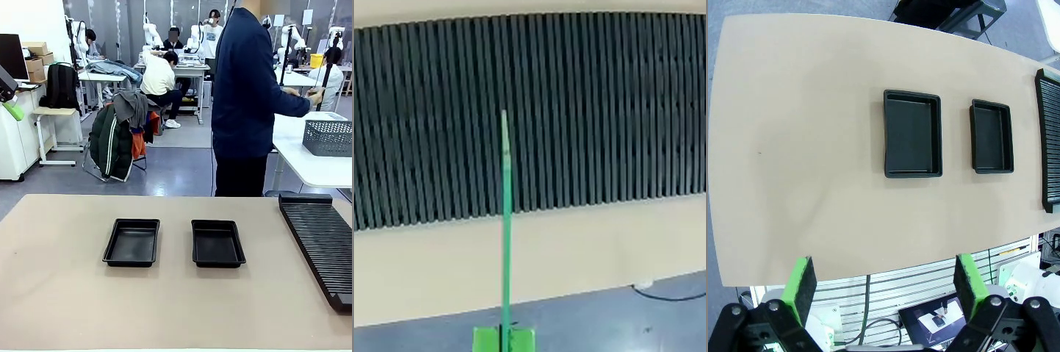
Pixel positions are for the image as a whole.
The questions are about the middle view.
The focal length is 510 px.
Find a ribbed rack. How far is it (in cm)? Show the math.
Location: (397, 137)
Endpoints: (501, 15), (525, 210)
Span in pixels = √((525 - 501)² + (210 - 15)²) = 196 px
Actual span ≈ 17.7 cm
Depth = focal length · actual span / span in pixels = 510 · 17.7 / 196 = 46.1 cm
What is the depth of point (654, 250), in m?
0.52
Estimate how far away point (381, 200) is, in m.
0.45
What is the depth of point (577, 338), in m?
1.58
